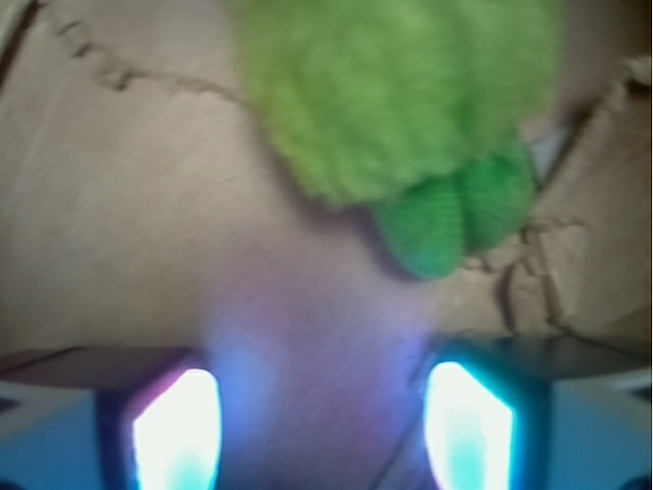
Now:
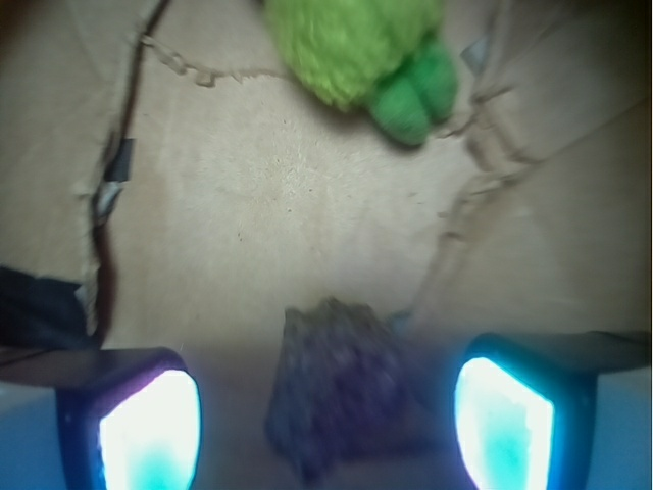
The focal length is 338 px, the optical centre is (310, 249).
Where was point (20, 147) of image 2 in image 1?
out of view
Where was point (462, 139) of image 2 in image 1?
[493, 278]
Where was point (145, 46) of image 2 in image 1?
[39, 7]
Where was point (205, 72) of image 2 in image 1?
[117, 65]
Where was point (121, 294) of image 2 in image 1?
out of view
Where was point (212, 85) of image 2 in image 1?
[123, 89]
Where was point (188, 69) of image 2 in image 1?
[89, 53]
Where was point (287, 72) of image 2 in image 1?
[251, 101]
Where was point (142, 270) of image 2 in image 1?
out of view
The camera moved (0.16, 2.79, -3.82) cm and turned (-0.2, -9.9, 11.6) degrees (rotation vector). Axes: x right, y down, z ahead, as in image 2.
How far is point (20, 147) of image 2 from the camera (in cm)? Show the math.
Match in image 1: out of view, so can't triangulate
Depth by eye: about 11.0 cm
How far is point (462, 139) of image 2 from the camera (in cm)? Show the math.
Match in image 1: (493, 278)
Lens distortion: small
Without the rotation = (493, 278) rotated by (0.2, 9.9, -11.6) degrees = (579, 232)
Disparity in x = 579 - 462 = 117 px
Pixels from centre = 579 - 310 = 269 px
Depth = (focal length * move right - pixels from centre * move ahead) / disparity = (338 * 0.16 - 269 * (-3.82)) / 117 = (54.08 - (-1027.58)) / 117 = 1081.66 / 117 = 9.2 cm
